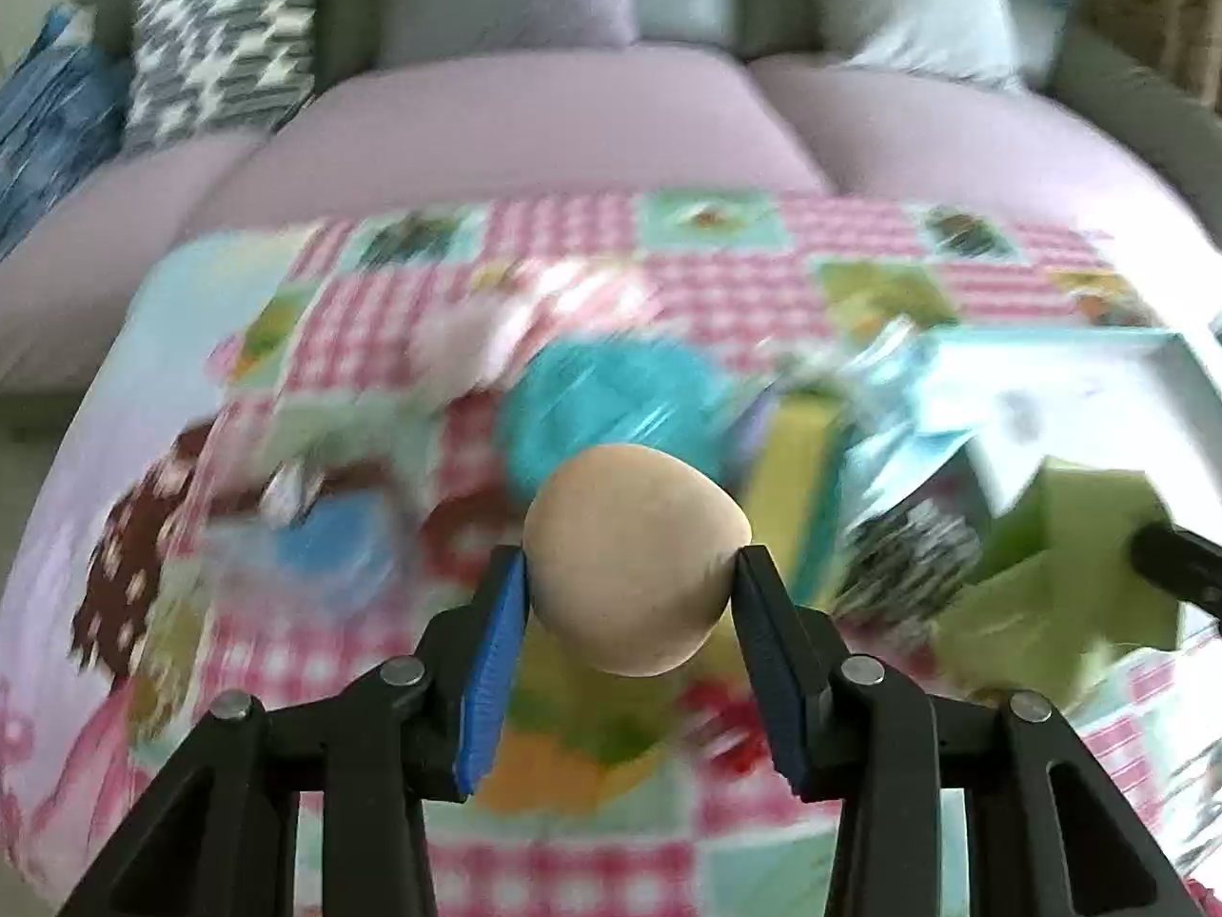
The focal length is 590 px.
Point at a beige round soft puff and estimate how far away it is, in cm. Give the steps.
Location: (633, 568)
Edges: (533, 501), (722, 617)
Span in pixels = √((722 - 533)² + (617 - 501)²) = 222 px
Physical span ≈ 4.8 cm
Depth = focal length × physical span / span in pixels = 590 × 4.8 / 222 = 12.8 cm
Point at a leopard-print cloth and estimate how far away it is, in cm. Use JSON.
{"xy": [904, 548], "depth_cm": 23.9}
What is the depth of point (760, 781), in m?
0.21
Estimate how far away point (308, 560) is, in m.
0.22
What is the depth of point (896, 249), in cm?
44.7
